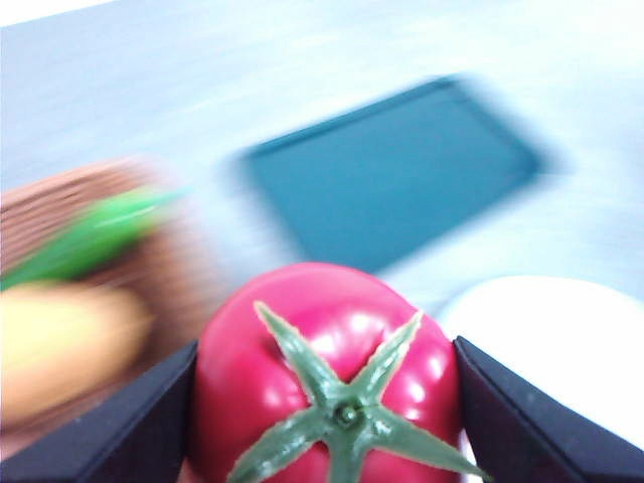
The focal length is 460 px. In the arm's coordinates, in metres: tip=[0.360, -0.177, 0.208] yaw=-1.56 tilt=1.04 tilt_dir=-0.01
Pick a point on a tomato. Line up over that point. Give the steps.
Tomato: pixel (327, 377)
Where the gripper would land: (333, 351)
Gap right in the image: about -0.002 m
Gap up in the image: about -0.016 m
Image right, in the arm's axes = (cos(yaw), sin(yaw)) = (cos(-1.56), sin(-1.56)) = (0.011, -1.000)
Image up, in the arm's axes = (-sin(yaw), cos(yaw)) = (1.000, 0.011)
Move = gap right * image right + gap up * image up = -0.002 * (0.011, -1.000) + (-0.016) * (1.000, 0.011) = (-0.016, 0.002) m
Target = tip + move = (0.360, -0.177) + (-0.016, 0.002) = (0.344, -0.175) m
Distance to move = sqrt((-0.016)^2 + 0.002^2) = 0.016 m
Lined up before moving (within 0.02 m)? 0.016 < 0.02, so yes
